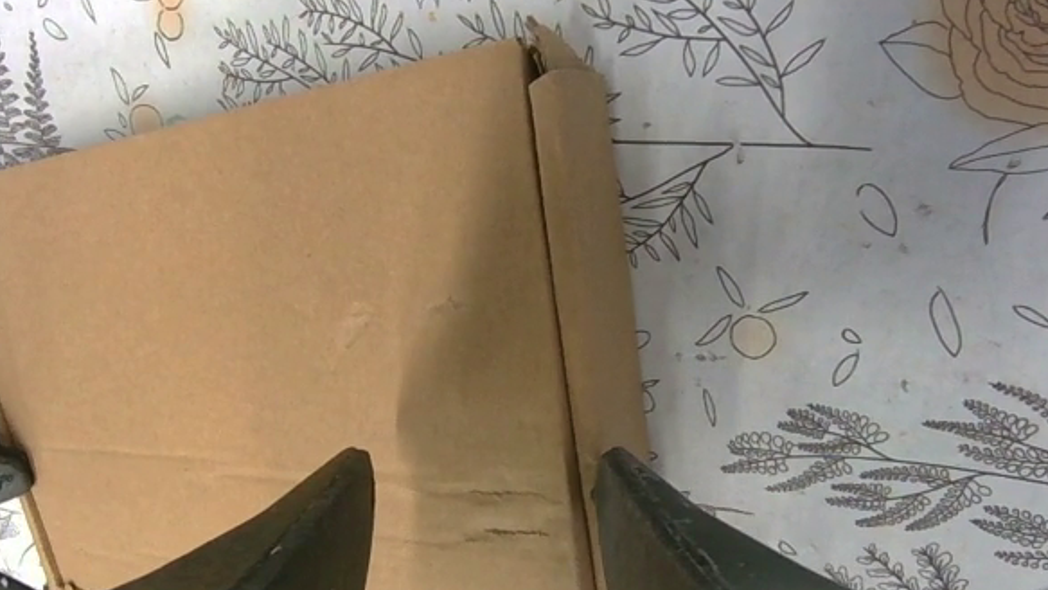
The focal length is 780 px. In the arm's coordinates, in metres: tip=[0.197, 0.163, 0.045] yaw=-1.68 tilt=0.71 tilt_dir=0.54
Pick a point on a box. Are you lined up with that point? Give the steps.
Box: at (286, 281)
Spot straight below the gripper: (497, 450)
Gap right in the picture ~ -0.052 m
Gap up in the picture ~ 0.030 m
Picture right, in the arm's axes = (cos(yaw), sin(yaw)) = (cos(-1.68), sin(-1.68)) = (-0.109, -0.994)
Picture up, in the arm's axes = (-sin(yaw), cos(yaw)) = (0.994, -0.109)
Move = gap right * picture right + gap up * picture up = -0.052 * (-0.109, -0.994) + 0.030 * (0.994, -0.109) = (0.035, 0.048) m
New position = tip + move = (0.197, 0.163) + (0.035, 0.048) = (0.232, 0.211) m
Length of the move = sqrt(0.035**2 + 0.048**2) = 0.059 m
Lined up (within 0.02 m)? 0.059 >= 0.02, so no
